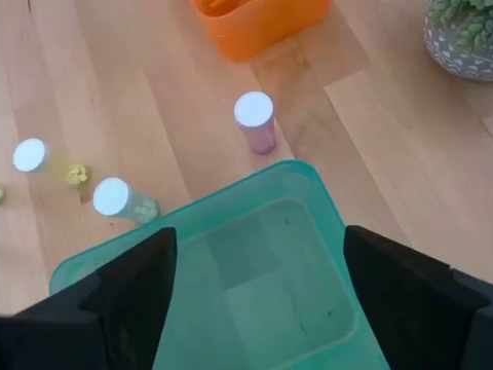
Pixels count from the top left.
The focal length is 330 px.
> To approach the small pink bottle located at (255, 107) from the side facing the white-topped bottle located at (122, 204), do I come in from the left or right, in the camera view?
left
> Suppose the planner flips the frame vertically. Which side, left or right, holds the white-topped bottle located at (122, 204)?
left
